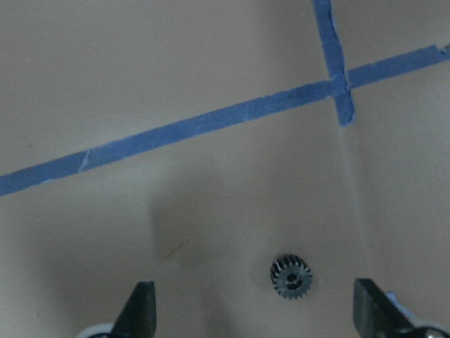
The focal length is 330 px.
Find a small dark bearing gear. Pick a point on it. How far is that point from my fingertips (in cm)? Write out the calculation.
Where the fingertips would meet: at (252, 287), depth ≈ 16.0 cm
Small dark bearing gear: at (291, 276), depth ≈ 18.3 cm
Ahead = object depth − fingertip depth = 18.3 − 16.0 = 2.3 cm
Right of the fingertips ≈ 2.4 cm
Down from the fingertips ≈ 0.2 cm
Distance = √(ahead² + right² + down²) = √(2.3² + 2.4² + 0.2²) = 3.3 cm
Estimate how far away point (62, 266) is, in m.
0.18
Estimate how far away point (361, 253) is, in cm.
18.7
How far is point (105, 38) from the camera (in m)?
0.16
